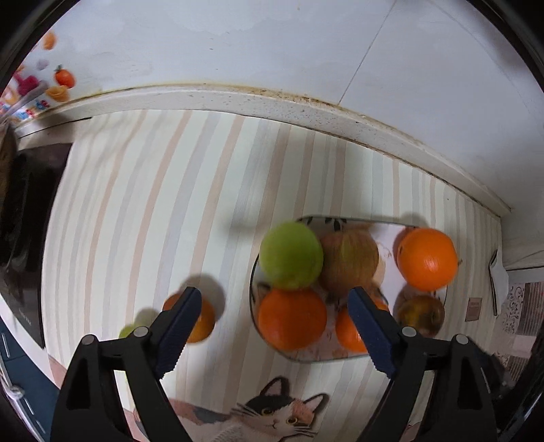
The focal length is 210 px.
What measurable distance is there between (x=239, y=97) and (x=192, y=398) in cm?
39.3

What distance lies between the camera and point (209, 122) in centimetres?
25.0

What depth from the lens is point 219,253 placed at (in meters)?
0.225

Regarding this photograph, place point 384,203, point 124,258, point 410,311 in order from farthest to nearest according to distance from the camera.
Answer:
point 384,203 > point 124,258 > point 410,311

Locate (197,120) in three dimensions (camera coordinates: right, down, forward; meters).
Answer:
(-0.106, -0.154, 0.249)

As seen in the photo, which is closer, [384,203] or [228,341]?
[228,341]

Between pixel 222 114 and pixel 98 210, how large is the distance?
224 mm

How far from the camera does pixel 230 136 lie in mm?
250

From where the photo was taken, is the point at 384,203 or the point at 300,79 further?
the point at 384,203

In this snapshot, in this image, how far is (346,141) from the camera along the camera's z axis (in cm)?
26.6

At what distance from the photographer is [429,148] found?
237mm

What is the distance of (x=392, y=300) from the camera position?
229 mm

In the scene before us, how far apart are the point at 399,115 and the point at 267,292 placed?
0.271 m

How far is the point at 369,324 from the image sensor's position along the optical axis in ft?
0.273

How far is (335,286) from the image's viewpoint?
181mm

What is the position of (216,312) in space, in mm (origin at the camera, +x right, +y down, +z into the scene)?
(-64, 91, 214)

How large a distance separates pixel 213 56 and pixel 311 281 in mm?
259
